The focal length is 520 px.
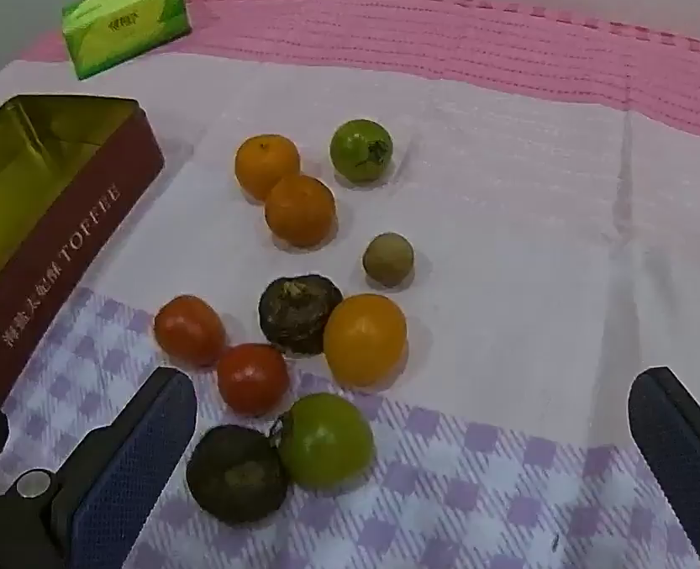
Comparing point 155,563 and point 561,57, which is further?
point 561,57

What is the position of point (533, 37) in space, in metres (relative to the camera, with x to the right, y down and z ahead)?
(0.157, -0.213, 0.392)

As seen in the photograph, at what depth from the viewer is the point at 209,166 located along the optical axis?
1.104ft

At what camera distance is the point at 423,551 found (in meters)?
0.182

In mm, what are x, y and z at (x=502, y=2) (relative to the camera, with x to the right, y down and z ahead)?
(144, -271, 432)

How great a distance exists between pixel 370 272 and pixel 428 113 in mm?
150

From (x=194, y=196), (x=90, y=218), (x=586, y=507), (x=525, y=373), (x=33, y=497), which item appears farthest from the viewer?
(x=194, y=196)

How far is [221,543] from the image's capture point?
0.627 feet

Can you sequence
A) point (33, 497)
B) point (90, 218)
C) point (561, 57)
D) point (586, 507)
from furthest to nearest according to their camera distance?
point (561, 57), point (90, 218), point (586, 507), point (33, 497)

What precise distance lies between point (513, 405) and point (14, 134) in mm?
442

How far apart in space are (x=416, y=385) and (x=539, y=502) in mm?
75

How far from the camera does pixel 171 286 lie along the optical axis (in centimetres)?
27.8

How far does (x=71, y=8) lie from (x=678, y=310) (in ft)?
1.967

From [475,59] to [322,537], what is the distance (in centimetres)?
35.9

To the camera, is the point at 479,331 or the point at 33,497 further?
the point at 479,331

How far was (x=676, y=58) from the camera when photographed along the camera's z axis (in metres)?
0.356

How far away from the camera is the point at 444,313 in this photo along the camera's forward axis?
0.246 m

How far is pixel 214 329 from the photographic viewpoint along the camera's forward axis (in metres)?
0.236

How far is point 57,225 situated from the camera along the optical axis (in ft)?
0.864

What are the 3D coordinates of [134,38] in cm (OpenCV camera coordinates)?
(-22.9, -24.2, 45.5)

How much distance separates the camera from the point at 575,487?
18.6 cm

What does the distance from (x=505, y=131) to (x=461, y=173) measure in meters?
0.053

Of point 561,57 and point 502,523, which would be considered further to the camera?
point 561,57
